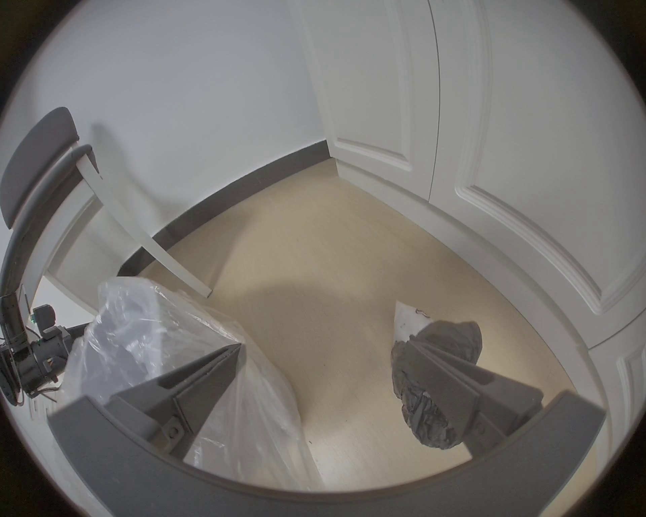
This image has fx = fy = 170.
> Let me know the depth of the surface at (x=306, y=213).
51.8cm
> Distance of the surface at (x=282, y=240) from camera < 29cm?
no
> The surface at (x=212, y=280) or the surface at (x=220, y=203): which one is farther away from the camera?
the surface at (x=220, y=203)
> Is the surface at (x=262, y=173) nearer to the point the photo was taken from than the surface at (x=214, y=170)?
no
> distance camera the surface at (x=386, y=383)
21.6cm
